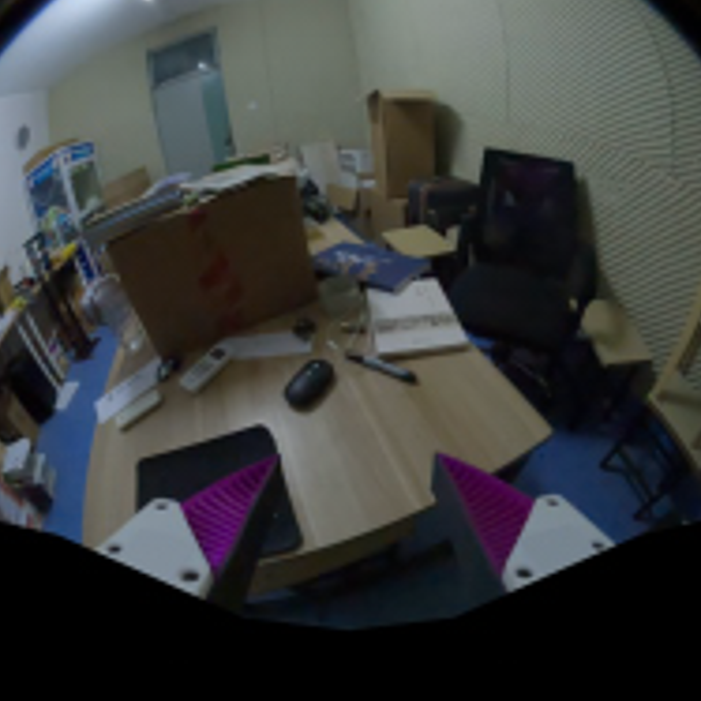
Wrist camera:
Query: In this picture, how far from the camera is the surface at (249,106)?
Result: 281.1 cm or so.
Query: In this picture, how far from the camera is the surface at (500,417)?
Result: 46.3 cm or so.
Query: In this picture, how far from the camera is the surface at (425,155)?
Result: 193.9 cm or so.
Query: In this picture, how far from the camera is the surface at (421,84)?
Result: 189.8 cm or so.
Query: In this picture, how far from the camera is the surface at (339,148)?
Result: 340.6 cm or so.
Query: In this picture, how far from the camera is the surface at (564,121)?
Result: 95.9 cm or so.
